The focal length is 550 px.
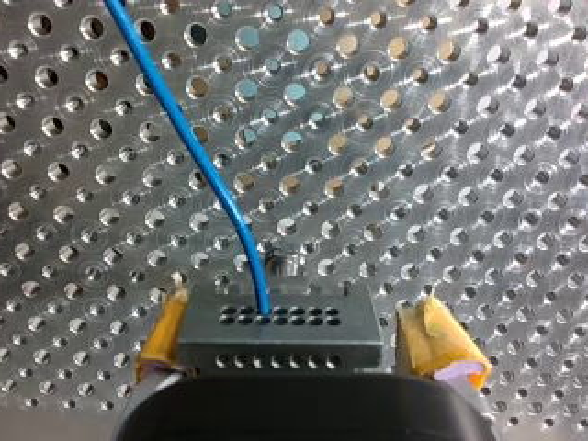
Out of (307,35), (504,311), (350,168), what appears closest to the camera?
(307,35)

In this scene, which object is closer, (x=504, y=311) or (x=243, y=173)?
(x=243, y=173)

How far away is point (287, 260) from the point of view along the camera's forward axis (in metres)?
0.261

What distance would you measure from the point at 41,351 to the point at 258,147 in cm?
15.9

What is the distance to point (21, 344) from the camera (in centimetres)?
28.3

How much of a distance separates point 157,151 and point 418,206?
11.9cm

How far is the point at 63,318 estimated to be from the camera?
0.907 ft

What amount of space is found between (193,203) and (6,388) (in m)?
0.152

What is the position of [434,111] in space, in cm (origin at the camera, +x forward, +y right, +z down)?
(23.6, 6.0, -4.6)

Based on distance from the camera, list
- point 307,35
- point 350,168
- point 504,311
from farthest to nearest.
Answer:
point 504,311
point 350,168
point 307,35

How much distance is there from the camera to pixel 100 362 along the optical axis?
0.287 m

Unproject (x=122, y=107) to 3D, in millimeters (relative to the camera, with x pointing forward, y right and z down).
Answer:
(238, -73, -48)

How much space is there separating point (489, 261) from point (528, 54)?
0.095m

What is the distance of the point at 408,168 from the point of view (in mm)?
248

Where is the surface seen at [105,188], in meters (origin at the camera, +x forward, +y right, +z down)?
(0.248, -0.084, -0.014)

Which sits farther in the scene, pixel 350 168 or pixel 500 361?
pixel 500 361

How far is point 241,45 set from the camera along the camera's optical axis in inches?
8.84

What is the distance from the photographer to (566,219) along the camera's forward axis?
0.842 feet

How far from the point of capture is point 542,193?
251mm

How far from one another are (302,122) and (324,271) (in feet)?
0.243

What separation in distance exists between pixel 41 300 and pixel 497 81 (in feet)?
0.764

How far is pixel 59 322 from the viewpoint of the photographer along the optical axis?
27.7cm

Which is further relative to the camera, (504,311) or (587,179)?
(504,311)
